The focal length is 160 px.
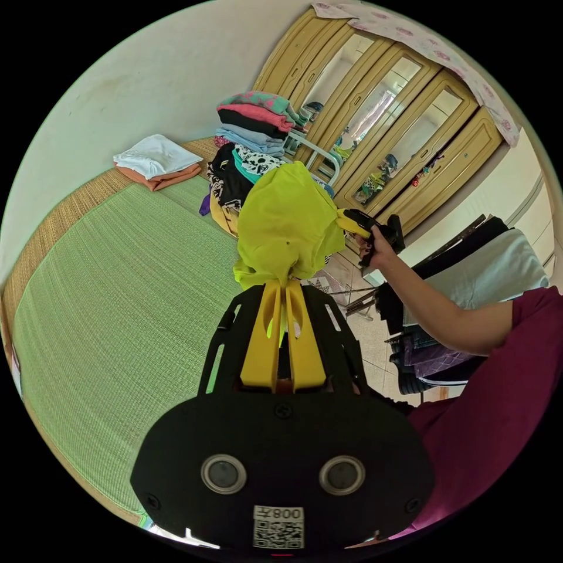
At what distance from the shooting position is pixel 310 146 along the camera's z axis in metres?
0.933

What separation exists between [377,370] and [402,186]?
5.209 feet

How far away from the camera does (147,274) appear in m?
0.363

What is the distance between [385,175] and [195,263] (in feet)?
4.981

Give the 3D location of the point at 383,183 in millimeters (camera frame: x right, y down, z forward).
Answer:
(848, -875, 1084)

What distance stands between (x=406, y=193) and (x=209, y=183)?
56.32 inches

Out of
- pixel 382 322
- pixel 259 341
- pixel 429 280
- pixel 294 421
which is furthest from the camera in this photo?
pixel 382 322

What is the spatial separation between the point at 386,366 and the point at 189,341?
5.431ft

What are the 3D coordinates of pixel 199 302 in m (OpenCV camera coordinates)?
(-0.220, 0.040, 0.397)

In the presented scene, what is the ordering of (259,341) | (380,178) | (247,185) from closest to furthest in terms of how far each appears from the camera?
(259,341)
(247,185)
(380,178)

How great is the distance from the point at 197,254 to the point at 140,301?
21.4cm

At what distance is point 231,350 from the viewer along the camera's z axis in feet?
0.233

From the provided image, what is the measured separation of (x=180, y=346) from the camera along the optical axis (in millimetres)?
329

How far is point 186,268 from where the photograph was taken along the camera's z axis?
42.0 centimetres

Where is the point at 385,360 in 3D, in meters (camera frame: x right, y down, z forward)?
(0.968, 0.708, 1.311)

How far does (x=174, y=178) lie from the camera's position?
1.701ft

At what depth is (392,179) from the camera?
101.4 centimetres

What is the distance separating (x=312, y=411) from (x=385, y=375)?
1.695 meters

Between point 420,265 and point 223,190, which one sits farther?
point 420,265

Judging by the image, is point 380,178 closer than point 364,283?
Yes

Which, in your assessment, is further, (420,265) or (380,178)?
(380,178)

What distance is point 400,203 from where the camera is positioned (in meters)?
1.087

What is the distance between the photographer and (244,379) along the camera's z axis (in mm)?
61
